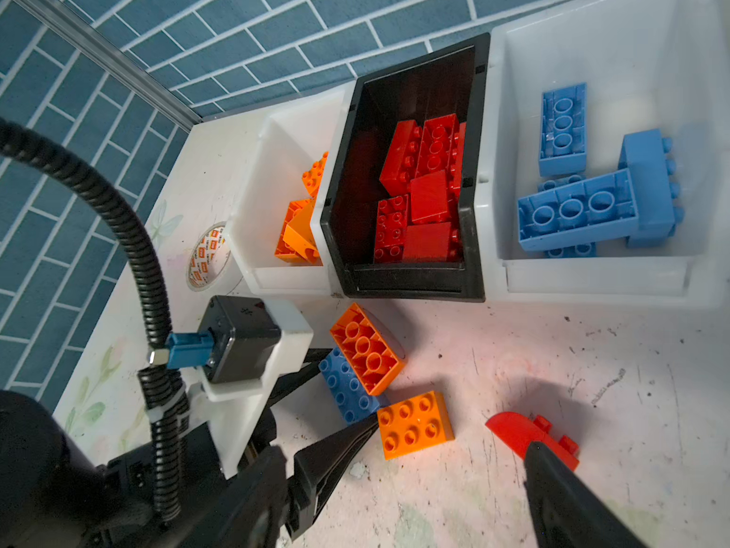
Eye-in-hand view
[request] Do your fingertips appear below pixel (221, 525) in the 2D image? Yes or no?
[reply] no
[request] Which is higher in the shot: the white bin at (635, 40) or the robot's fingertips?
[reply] the white bin at (635, 40)
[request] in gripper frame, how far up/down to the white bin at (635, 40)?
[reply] up 12.6 centimetres
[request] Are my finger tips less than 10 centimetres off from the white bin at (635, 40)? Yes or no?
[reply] no
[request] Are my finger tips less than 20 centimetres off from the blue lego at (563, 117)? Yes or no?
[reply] no
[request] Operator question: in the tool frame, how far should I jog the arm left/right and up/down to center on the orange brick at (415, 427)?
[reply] right 1.2 centimetres, then down 10.2 centimetres
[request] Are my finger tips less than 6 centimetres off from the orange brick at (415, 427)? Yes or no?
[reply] no
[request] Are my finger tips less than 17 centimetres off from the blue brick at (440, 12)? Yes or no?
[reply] no
